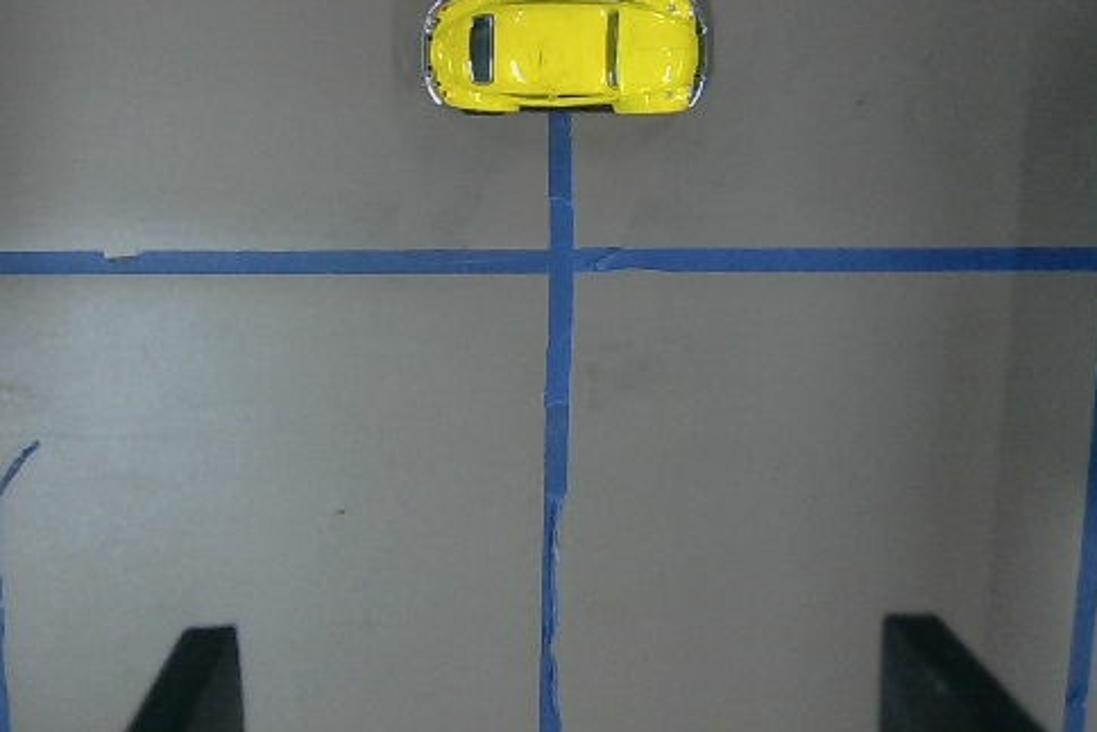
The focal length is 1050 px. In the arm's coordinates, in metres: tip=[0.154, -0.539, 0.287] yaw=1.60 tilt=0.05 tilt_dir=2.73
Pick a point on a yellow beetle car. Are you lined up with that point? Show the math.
Yellow beetle car: pixel (499, 48)
Going straight down, the gripper lands at: (493, 351)
Gap right in the image ≈ 0.004 m
Gap up in the image ≈ 0.122 m
Image right, in the arm's axes = (cos(yaw), sin(yaw)) = (cos(1.60), sin(1.60)) = (-0.029, 1.000)
Image up, in the arm's axes = (-sin(yaw), cos(yaw)) = (-1.000, -0.029)
Move = gap right × image right + gap up × image up = 0.004 × (-0.029, 1.000) + 0.122 × (-1.000, -0.029) = (-0.122, 0.000) m
Goal = tip + move = (0.154, -0.539) + (-0.122, 0.000) = (0.032, -0.539) m
Length of the move = √((-0.122)² + 0.000²) = 0.122 m
Lined up (within 0.02 m)? 0.122 ≥ 0.02, so no
